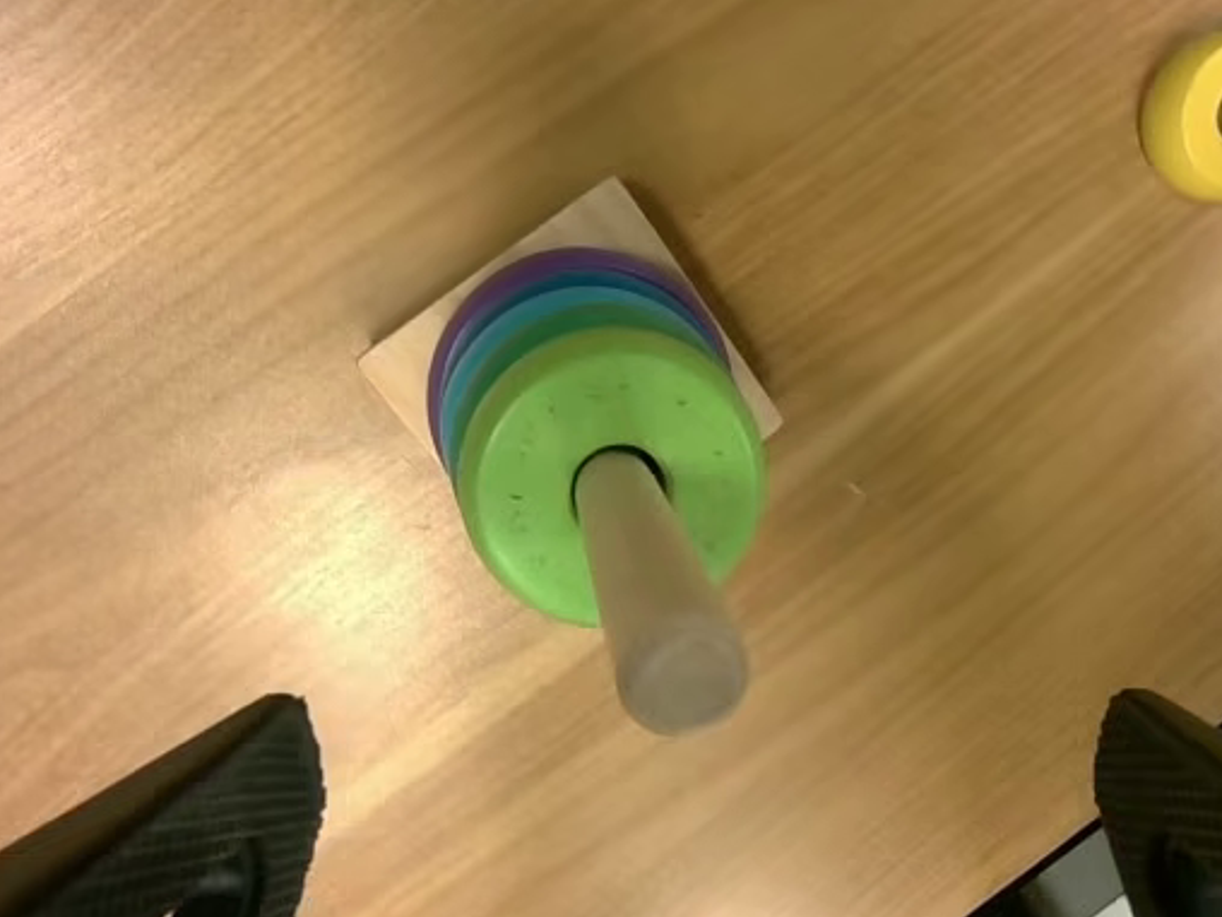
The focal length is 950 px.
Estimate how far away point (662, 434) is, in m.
0.155
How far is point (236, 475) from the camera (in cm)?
26.0
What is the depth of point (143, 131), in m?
0.237
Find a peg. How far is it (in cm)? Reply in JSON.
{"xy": [653, 593], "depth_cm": 10.2}
